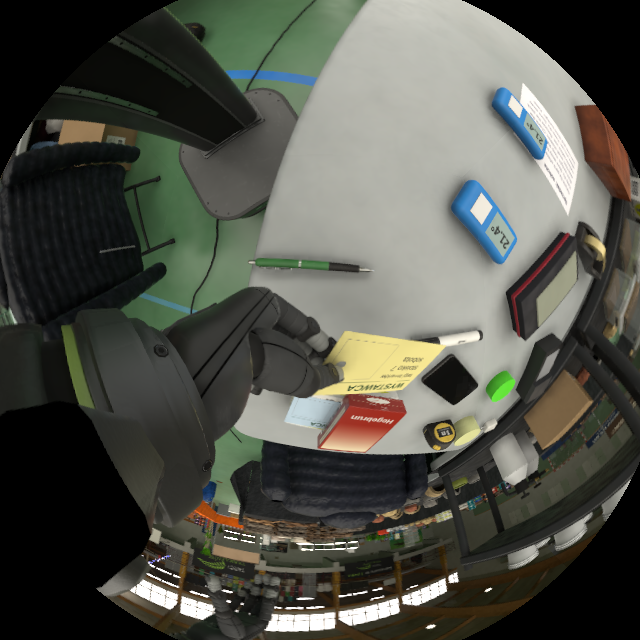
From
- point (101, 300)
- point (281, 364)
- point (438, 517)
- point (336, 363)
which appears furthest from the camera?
point (438, 517)

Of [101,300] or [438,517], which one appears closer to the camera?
[101,300]

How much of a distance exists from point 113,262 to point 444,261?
0.98m

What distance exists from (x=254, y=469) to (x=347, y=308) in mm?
2363

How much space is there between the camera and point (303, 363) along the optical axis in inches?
3.54

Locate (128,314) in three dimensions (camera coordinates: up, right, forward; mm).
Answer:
(40, -1396, 1090)

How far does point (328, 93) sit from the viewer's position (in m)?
0.13

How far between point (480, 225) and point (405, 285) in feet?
0.40

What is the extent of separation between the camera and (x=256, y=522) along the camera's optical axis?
1563 millimetres

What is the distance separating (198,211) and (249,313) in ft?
3.48

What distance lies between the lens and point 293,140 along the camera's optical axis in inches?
6.34

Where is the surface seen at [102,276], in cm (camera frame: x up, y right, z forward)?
(15.3, -76.5, 44.6)

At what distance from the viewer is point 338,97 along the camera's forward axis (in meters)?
0.13

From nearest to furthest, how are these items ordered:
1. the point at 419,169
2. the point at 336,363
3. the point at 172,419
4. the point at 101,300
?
the point at 172,419 < the point at 336,363 < the point at 419,169 < the point at 101,300

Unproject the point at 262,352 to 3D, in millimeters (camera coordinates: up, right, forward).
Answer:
(-12, -22, 77)

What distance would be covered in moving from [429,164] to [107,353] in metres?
0.28

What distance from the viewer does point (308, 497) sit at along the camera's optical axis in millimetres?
505

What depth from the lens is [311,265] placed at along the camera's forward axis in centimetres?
22.1

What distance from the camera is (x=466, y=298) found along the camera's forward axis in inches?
9.80

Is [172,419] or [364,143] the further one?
[364,143]

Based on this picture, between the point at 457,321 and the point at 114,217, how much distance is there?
1.06 m

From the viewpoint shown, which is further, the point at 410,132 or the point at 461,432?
the point at 461,432

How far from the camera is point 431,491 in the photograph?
2.559 feet
